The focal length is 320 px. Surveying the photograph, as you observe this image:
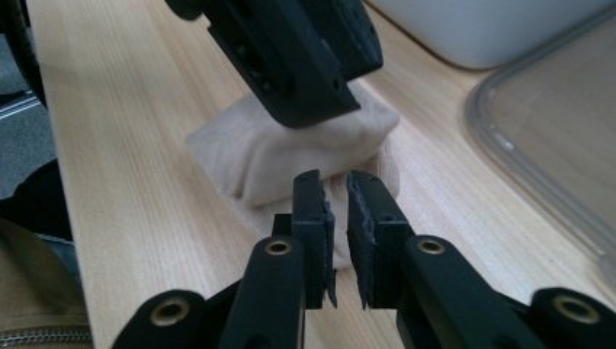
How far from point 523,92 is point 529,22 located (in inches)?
1.49

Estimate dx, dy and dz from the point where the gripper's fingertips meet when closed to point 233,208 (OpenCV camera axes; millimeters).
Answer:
(-45, 10, 42)

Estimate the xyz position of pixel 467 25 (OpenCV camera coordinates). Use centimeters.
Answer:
(8.3, -7.7, 16.3)

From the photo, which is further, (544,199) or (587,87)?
(587,87)

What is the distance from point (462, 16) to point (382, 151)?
81 millimetres

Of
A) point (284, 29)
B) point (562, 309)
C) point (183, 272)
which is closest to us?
point (562, 309)

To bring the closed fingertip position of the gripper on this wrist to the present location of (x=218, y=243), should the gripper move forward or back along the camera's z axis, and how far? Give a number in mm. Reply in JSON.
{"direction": "forward", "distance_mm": 35}

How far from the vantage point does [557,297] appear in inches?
1.90

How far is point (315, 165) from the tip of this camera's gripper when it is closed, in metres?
0.012

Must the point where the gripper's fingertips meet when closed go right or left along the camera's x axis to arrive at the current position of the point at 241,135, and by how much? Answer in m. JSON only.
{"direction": "left", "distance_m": 0.034}

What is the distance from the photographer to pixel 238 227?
5.91 inches

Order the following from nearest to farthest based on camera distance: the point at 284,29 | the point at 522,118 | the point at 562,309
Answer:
the point at 562,309 → the point at 284,29 → the point at 522,118

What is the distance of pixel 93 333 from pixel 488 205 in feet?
0.600

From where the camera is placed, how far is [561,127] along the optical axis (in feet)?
0.540

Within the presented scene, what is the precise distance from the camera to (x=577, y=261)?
0.435ft

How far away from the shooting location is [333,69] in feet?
0.262

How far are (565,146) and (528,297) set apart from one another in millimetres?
83

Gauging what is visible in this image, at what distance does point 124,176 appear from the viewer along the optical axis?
0.169 meters

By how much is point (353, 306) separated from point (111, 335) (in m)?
0.102

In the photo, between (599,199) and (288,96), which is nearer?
(288,96)

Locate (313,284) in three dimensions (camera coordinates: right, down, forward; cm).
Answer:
(0.1, 2.3, 6.5)

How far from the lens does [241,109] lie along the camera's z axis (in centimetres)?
12.6

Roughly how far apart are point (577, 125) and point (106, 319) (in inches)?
9.67

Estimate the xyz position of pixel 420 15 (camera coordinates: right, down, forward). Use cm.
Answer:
(6.7, -9.4, 18.5)

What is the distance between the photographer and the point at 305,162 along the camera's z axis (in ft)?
0.380

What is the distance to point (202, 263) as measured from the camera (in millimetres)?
143

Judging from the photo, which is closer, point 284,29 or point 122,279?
point 284,29
